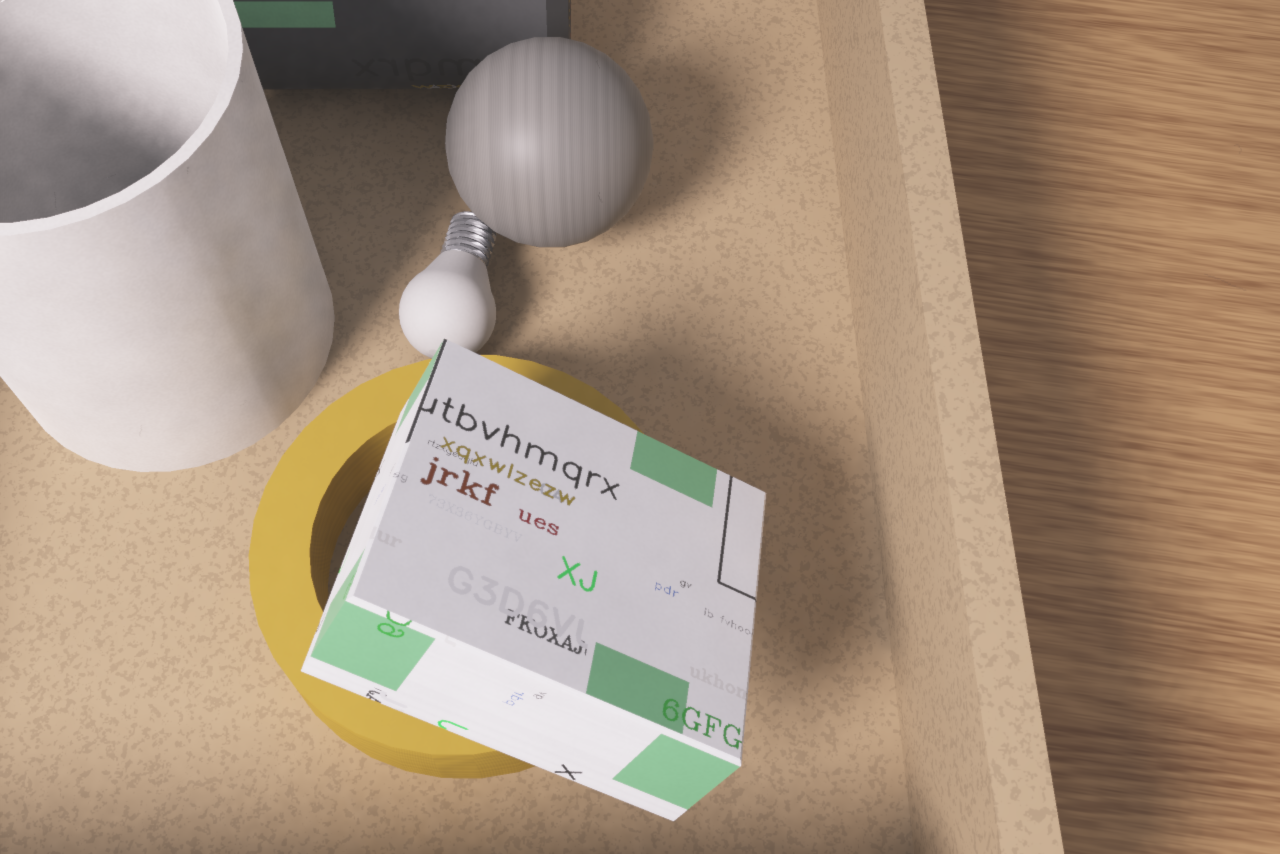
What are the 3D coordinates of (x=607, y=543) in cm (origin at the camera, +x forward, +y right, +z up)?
(27.6, -0.7, -2.4)

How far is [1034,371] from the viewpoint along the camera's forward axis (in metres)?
0.38

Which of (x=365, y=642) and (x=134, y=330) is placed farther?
(x=134, y=330)

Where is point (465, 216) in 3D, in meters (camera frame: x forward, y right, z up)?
(0.376, -0.049, 0.060)

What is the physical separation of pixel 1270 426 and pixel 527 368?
210 mm

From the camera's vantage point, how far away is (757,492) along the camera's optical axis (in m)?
0.31

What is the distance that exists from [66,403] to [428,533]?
125 millimetres

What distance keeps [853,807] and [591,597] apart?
0.332ft

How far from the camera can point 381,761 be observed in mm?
323

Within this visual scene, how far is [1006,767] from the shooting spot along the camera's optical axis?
0.25 m

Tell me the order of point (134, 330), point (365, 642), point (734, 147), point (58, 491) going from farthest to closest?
1. point (734, 147)
2. point (58, 491)
3. point (134, 330)
4. point (365, 642)

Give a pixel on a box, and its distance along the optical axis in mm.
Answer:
(551, 588), 261 mm

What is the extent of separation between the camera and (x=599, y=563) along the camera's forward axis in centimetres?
27.1

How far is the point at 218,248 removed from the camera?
29.7 cm

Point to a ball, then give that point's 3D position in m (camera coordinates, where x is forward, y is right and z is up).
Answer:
(549, 142), at (0.338, -0.023, 0.072)

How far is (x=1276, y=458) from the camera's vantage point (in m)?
0.37

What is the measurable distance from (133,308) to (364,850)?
5.36 inches

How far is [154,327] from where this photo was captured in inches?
11.86

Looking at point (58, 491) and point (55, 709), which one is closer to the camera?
point (55, 709)
